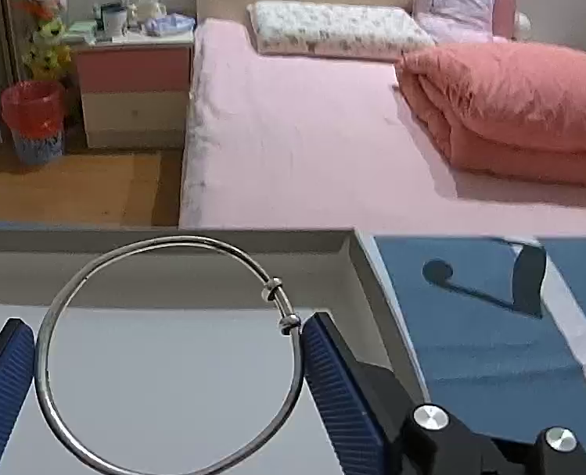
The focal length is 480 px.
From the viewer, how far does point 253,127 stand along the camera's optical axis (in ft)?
3.633

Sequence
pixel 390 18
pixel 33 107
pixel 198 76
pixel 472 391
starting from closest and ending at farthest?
pixel 472 391
pixel 198 76
pixel 33 107
pixel 390 18

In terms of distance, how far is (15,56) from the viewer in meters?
1.772

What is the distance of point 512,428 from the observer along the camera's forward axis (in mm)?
199

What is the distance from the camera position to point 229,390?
20.1cm

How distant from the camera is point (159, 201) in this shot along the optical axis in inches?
62.55

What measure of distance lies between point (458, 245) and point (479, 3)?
193.9 cm

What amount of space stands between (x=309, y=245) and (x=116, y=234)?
0.328ft

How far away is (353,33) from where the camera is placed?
1552 millimetres

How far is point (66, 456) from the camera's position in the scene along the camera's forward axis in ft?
0.530

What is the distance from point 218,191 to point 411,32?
113.6cm

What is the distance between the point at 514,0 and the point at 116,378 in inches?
92.93

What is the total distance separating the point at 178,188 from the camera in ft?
5.435

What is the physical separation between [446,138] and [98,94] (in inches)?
51.02

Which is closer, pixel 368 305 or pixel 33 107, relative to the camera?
pixel 368 305

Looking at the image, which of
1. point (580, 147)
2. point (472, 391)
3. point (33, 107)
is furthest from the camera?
point (33, 107)

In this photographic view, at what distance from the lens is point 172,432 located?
0.592 feet

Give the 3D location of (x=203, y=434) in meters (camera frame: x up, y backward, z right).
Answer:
(-0.080, -0.182, -0.032)

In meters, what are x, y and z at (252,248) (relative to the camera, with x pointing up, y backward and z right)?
(-0.006, -0.249, -0.021)

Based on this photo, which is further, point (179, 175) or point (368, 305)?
point (179, 175)

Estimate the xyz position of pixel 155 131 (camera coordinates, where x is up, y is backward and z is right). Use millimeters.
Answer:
(418, -1813, -534)

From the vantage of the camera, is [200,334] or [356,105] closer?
[200,334]

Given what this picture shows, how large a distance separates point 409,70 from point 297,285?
48.35 inches
